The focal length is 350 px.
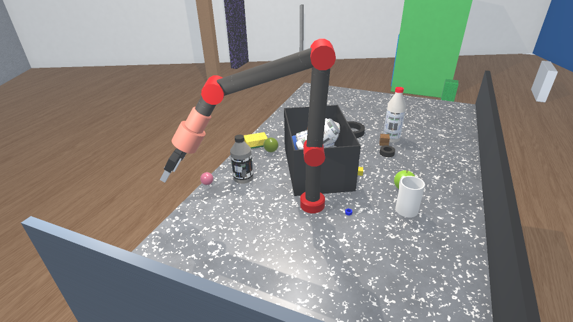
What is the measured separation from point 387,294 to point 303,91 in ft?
4.132

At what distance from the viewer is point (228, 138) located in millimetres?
2884

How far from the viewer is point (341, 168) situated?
3.555ft

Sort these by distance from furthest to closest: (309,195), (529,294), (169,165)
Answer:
(309,195), (169,165), (529,294)

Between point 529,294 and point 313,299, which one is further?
point 313,299

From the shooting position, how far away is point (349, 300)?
0.801 meters

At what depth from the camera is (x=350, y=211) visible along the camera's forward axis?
1.050 metres

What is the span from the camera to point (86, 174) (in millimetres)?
2494

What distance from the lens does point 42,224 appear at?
654mm

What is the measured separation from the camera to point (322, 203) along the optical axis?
1.041 meters

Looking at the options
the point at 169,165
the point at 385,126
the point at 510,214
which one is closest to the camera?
the point at 510,214

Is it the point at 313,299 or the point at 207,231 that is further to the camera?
the point at 207,231

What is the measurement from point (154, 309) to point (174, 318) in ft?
0.140

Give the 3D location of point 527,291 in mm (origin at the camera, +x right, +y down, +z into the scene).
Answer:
(429, 232, 625)

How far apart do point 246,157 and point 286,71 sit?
376 millimetres

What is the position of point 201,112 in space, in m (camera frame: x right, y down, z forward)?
(-0.223, -0.129, 0.928)

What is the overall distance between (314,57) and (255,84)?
0.169 meters

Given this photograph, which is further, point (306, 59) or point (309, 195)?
point (309, 195)

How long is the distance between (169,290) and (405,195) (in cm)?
68.6

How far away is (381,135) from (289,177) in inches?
16.77

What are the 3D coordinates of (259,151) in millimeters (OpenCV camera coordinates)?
(-102, -38, 1358)

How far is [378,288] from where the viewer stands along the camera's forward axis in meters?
0.827

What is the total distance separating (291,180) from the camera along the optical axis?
1165mm
